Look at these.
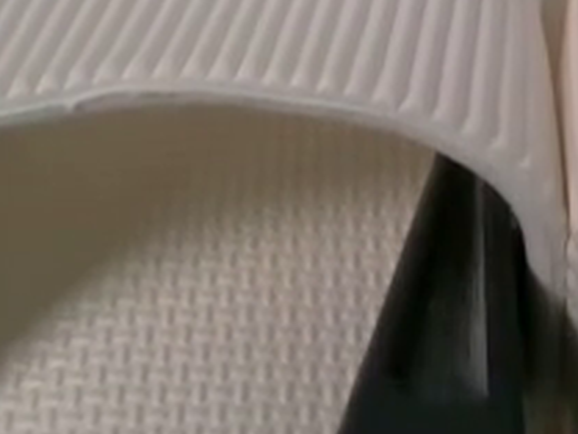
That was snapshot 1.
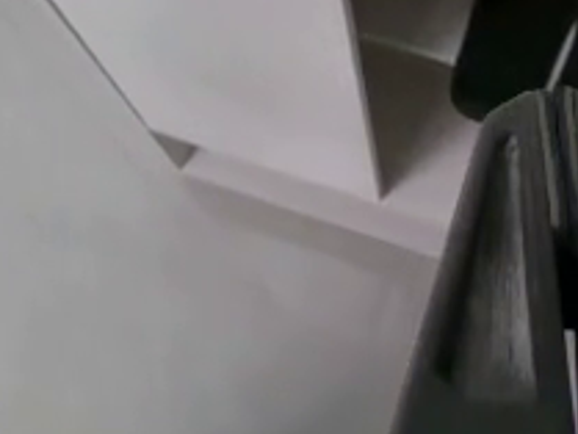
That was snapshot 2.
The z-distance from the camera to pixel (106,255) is 1.13 meters.
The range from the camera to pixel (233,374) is 1.06 meters.
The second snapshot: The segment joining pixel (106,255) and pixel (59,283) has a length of 0.06 meters.
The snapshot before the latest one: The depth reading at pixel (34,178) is 0.21 meters.
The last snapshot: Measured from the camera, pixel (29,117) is 1.21 meters away.
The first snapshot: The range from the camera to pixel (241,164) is 0.22 meters.
